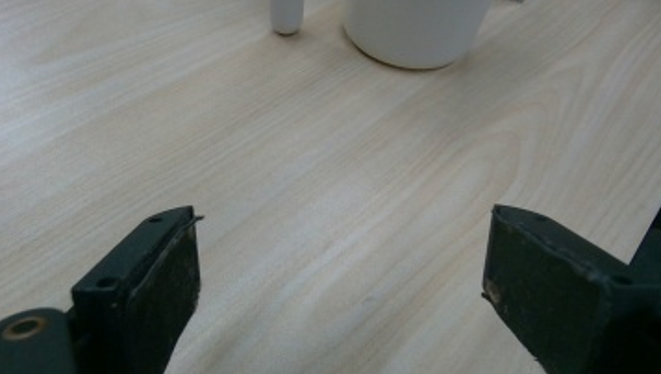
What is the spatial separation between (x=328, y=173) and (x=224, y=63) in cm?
8.4

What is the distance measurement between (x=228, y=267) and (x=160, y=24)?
5.92 inches

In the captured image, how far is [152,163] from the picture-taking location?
157mm

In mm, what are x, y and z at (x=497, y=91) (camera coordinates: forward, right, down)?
(211, 85, -49)

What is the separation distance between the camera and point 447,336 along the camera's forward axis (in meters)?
0.129

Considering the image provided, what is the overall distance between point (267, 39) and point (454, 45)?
9.6cm

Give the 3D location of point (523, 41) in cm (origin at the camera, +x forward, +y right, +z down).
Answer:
(24.3, 11.3, -8.5)

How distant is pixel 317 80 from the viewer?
0.656 ft

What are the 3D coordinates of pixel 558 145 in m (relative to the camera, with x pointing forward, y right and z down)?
(0.192, 0.106, -0.019)

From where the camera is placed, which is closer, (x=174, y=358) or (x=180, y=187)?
(x=174, y=358)

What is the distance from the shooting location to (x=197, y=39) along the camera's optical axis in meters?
0.209

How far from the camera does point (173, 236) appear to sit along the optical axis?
0.081m

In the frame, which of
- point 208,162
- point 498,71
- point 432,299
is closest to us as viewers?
point 432,299

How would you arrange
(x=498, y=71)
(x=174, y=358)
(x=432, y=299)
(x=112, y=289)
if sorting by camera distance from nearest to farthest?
(x=112, y=289), (x=174, y=358), (x=432, y=299), (x=498, y=71)

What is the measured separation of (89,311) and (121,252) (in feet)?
0.045

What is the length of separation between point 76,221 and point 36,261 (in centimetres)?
1.8

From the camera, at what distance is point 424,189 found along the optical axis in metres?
0.166

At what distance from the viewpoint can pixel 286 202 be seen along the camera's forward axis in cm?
15.3

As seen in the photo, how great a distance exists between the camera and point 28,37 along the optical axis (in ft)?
0.639

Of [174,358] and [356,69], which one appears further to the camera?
[356,69]

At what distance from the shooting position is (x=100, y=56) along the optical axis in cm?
19.2

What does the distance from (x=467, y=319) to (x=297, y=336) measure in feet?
0.186
